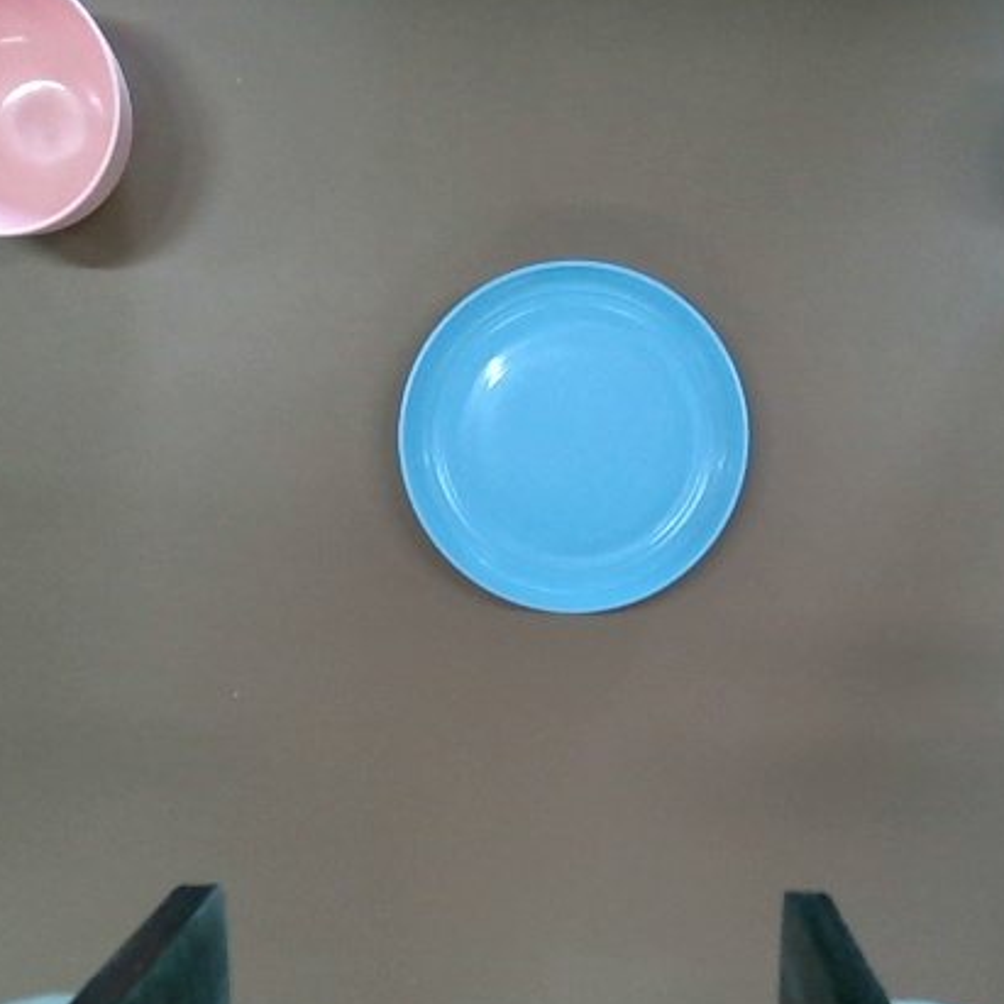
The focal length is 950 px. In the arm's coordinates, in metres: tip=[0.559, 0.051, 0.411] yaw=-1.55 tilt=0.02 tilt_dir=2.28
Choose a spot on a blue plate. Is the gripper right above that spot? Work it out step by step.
Blue plate: pixel (572, 409)
Spot straight below the gripper: (562, 582)
Error right in the image ≈ 0.007 m
Error up in the image ≈ 0.103 m
Image right, in the arm's axes = (cos(yaw), sin(yaw)) = (cos(-1.55), sin(-1.55)) = (0.021, -1.000)
Image up, in the arm's axes = (-sin(yaw), cos(yaw)) = (1.000, 0.021)
Move = error right · image right + error up · image up = 0.007 · (0.021, -1.000) + 0.103 · (1.000, 0.021) = (0.103, -0.005) m
Goal = tip + move = (0.559, 0.051) + (0.103, -0.005) = (0.662, 0.046) m
Length of the move = √(0.103² + (-0.005)²) = 0.103 m
Lined up (within 0.02 m)? 0.103 ≥ 0.02, so no
